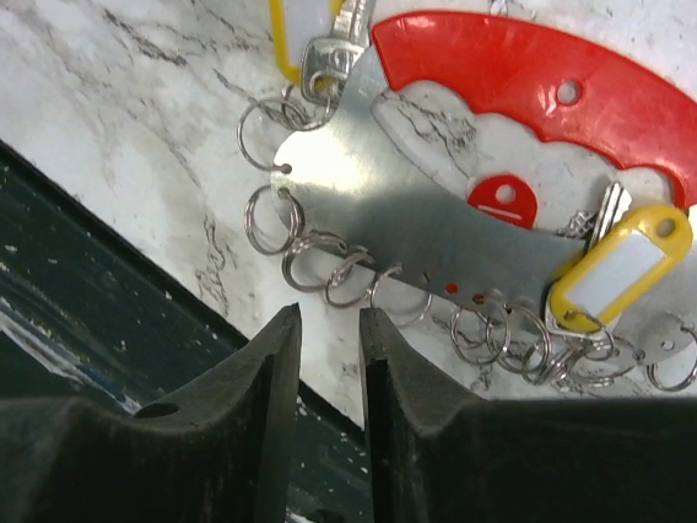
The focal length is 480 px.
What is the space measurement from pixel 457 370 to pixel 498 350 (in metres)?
0.018

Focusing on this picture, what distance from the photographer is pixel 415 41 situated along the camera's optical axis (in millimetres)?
139

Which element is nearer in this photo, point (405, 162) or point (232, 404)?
point (232, 404)

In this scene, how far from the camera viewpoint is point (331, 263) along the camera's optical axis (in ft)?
0.580

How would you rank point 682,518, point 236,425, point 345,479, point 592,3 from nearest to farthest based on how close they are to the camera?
1. point 682,518
2. point 236,425
3. point 592,3
4. point 345,479

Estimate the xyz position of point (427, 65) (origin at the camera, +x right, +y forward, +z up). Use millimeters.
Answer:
(23, 141, 58)

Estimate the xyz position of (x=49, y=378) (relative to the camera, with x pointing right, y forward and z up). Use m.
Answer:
(-0.138, 0.222, -0.054)

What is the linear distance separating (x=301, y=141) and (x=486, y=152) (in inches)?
2.36

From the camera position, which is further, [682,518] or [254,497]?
[254,497]

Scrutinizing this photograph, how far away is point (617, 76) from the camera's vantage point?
13.3 cm

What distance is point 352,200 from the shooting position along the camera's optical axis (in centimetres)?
16.5

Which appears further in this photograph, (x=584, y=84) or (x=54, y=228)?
(x=54, y=228)

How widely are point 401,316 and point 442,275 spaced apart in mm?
24

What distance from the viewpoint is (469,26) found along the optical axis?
135mm

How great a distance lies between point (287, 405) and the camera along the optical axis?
4.39 inches

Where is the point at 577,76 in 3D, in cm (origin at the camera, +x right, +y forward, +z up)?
(6.5, 13.5, 5.2)

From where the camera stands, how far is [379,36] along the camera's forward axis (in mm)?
140

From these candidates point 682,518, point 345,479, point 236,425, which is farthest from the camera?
point 345,479

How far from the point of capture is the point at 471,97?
0.143m

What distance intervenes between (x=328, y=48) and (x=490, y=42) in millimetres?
48

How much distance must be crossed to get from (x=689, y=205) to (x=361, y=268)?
0.345ft

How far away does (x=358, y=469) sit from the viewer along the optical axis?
21.5 cm

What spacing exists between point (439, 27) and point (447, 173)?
0.044m
